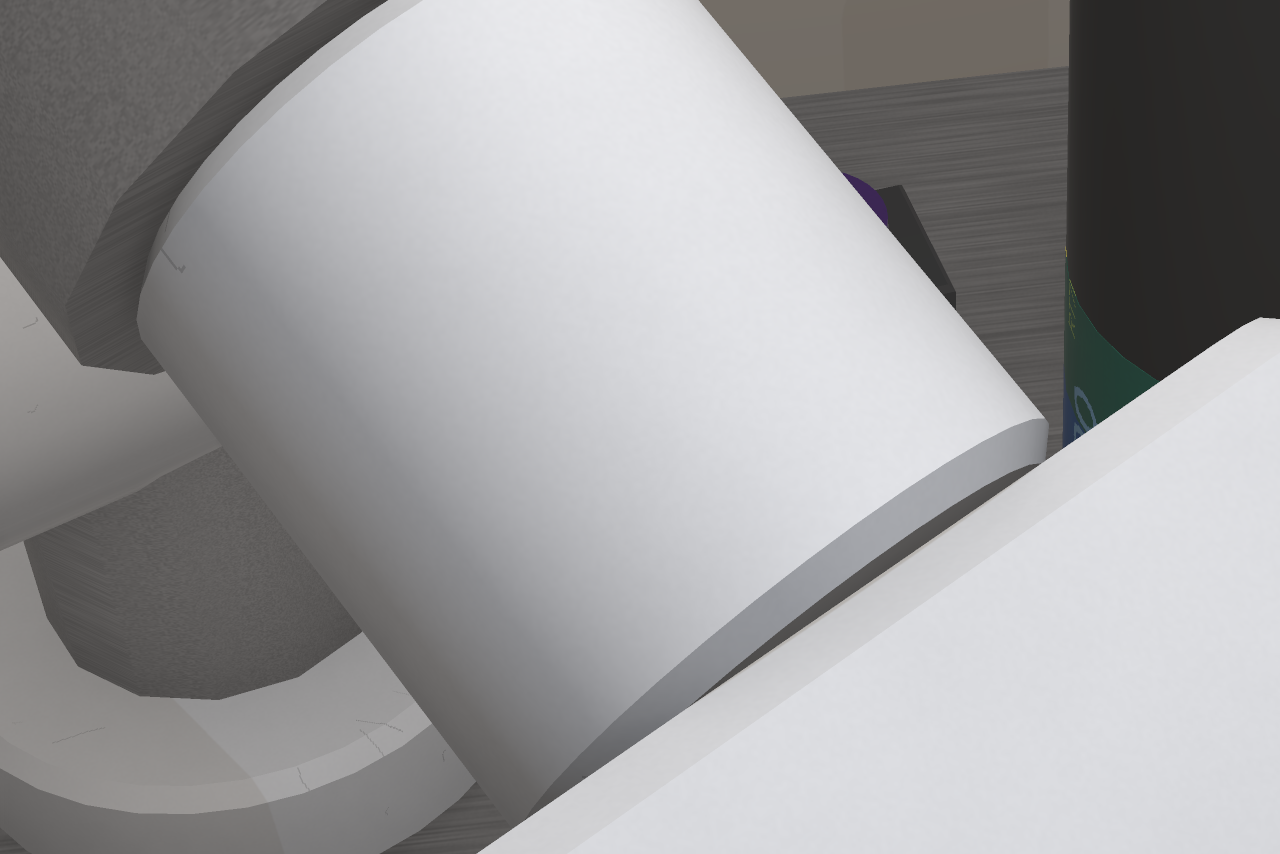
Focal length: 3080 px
Of the two, the spot at [329, 827] and the spot at [925, 377], the one nearest the camera is the spot at [925, 377].
The range from the camera to the spot at [690, 171] is 28 centimeters.
The spot at [559, 512] has a depth from the camera of 27 centimeters.
Taking depth into account, the spot at [690, 171] and the spot at [329, 827] are 38 centimeters apart.
Looking through the camera, the spot at [112, 826] is about 63 centimeters away.
